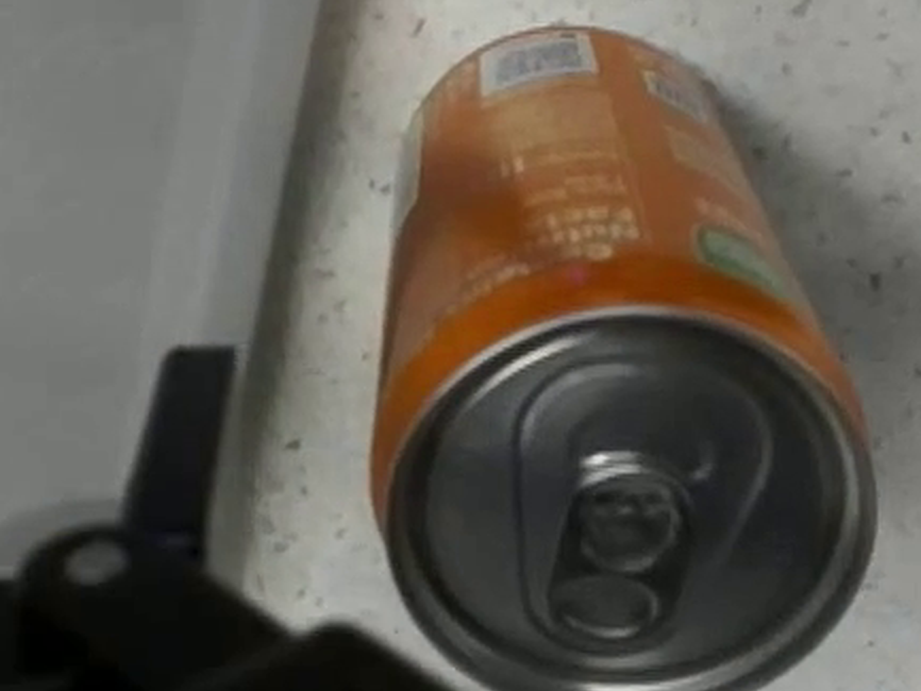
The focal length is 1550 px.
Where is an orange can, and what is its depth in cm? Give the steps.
Position in the image: (622, 458)
Edge pixels: (373, 484), (795, 282)
Span in pixels = sqrt((795 - 373)^2 + (484 - 282)^2) = 468 px
Physical span ≈ 5.2 cm
Depth = focal length * physical span / span in pixels = 1550 * 5.2 / 468 = 17.2 cm
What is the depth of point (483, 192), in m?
0.20
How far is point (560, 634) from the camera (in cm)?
17.8
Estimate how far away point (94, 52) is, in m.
0.26
